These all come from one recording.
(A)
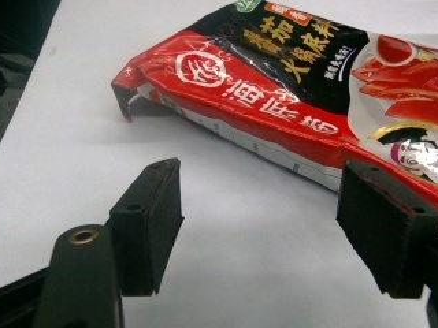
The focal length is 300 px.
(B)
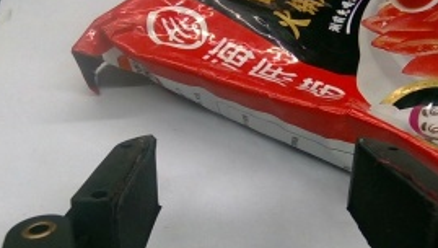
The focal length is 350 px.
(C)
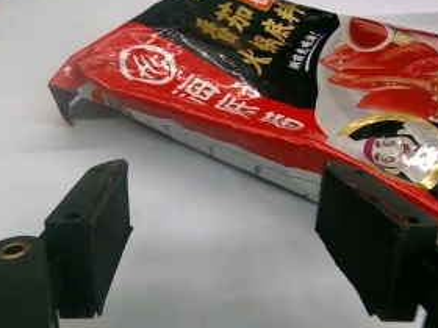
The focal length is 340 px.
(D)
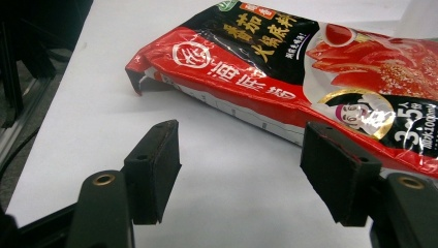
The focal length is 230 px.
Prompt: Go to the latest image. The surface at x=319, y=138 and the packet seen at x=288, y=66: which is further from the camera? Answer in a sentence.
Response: The packet seen at x=288, y=66 sits farther back.

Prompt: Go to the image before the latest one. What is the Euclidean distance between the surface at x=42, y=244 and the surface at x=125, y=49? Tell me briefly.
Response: Roughly 119 mm.

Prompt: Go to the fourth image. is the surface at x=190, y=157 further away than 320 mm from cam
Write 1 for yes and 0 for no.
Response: 0

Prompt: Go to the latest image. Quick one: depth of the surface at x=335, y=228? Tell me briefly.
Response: Maybe 112 mm.

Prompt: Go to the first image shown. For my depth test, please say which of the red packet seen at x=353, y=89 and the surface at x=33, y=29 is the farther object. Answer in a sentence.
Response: The surface at x=33, y=29 is deeper.

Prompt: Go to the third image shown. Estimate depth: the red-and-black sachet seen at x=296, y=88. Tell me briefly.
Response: Maybe 168 mm.

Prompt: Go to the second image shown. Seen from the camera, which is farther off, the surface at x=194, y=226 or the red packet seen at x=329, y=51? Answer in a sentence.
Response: It would be the red packet seen at x=329, y=51.

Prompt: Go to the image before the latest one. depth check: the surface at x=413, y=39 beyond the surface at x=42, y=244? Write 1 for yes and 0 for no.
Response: 1

